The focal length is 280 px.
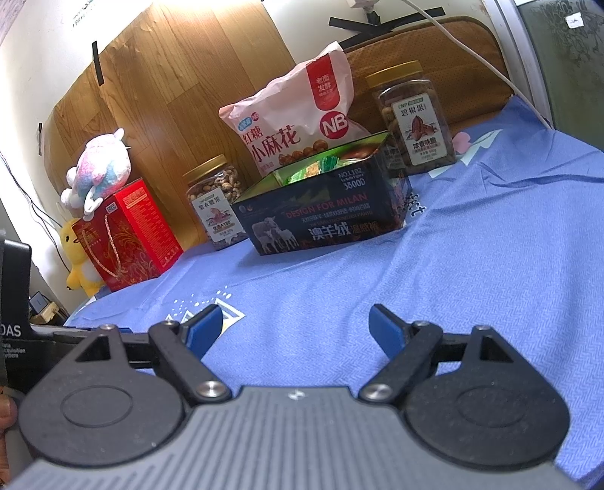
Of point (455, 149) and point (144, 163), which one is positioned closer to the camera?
point (455, 149)

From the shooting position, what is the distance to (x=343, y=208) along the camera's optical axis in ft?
0.958

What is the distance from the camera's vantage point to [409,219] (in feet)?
0.967

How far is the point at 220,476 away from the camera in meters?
0.030

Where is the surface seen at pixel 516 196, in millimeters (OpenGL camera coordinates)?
(220, 44, -213)

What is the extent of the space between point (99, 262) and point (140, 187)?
0.663ft

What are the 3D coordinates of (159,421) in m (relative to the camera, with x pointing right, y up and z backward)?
(-0.024, -0.032, -0.039)

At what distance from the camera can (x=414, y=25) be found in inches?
13.90

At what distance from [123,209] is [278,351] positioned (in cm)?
44.4

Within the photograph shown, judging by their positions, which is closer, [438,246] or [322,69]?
[438,246]

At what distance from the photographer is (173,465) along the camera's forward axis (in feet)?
0.100

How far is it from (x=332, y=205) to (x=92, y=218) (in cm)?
51.9

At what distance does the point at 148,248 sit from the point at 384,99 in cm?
50.8

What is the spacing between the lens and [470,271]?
0.586ft

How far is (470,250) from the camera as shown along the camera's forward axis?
19.6 centimetres

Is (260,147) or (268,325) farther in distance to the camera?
(260,147)

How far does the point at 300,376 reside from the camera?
176 millimetres

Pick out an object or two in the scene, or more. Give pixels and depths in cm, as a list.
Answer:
- dark open box (324, 218): 31.0 cm
- pink snack bag (298, 120): 41.3 cm
- plush toy (100, 169): 44.3 cm
- yellow plush duck (79, 260): 57.1 cm
- red gift box (128, 234): 50.2 cm
